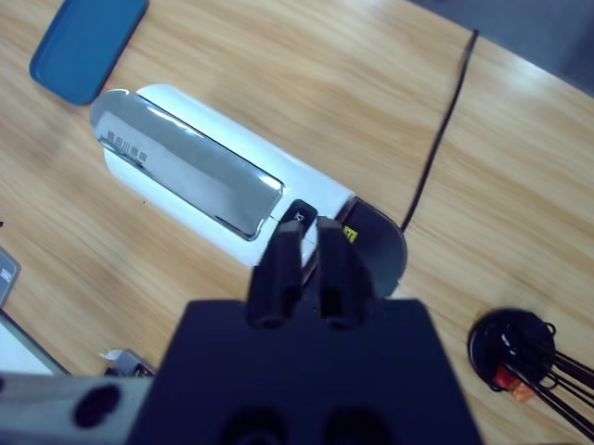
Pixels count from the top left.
Prompt: Is the surface at column 359, row 122 less than 0.2 meters away from where the picture was taken? (Y/N)
Response: N

Prompt: distance camera the surface at column 109, row 85
Tell me briefly.
Response: Approximately 0.469 meters.

Prompt: The surface at column 185, row 144 is it farther from camera than the surface at column 544, row 171? (Y/N)
Response: N

Prompt: How far back from the lens is the surface at column 339, row 77? Tell me briefly.
Response: Roughly 0.413 meters from the viewpoint.

Prompt: I'd like the distance from the camera to the surface at column 548, row 315. Answer in a sentence.
Response: I'd say 0.369 meters.

Prompt: please estimate depth for the surface at column 258, row 120
Tell me briefly.
Response: Roughly 0.430 meters.

